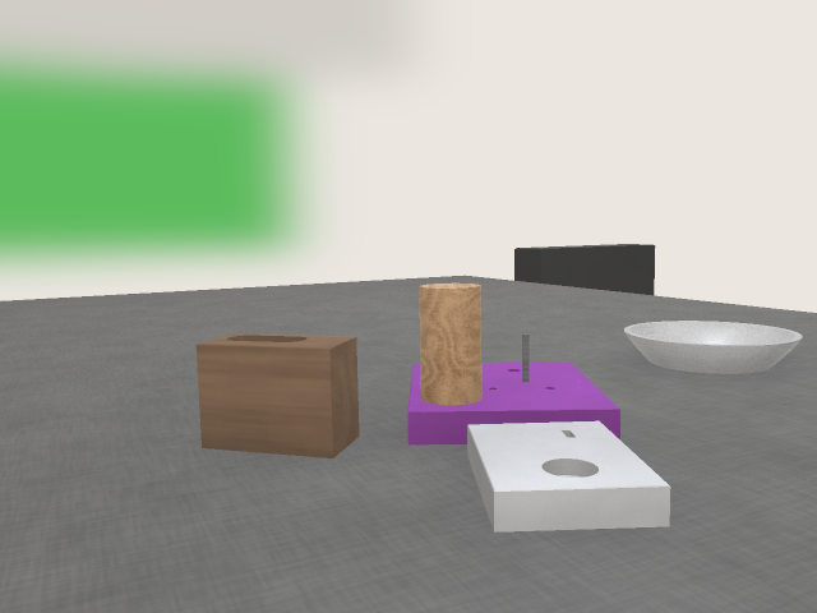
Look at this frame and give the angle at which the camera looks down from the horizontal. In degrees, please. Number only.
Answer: 7
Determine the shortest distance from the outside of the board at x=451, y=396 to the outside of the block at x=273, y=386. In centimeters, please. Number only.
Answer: 3
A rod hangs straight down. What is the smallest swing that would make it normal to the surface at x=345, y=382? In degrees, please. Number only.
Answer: 90
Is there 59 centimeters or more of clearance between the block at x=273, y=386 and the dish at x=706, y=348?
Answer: no
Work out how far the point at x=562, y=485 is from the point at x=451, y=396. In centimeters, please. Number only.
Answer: 13
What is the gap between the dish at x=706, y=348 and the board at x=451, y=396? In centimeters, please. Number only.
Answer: 9
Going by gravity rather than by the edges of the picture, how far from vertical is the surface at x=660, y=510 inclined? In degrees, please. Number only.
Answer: 0
